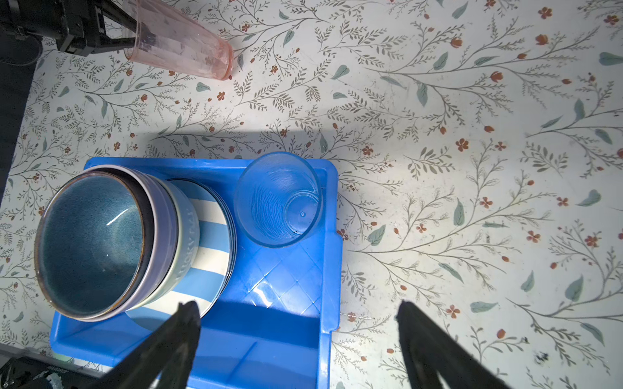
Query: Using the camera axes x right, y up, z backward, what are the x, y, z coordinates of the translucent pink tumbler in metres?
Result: (-0.173, 0.186, -0.300)
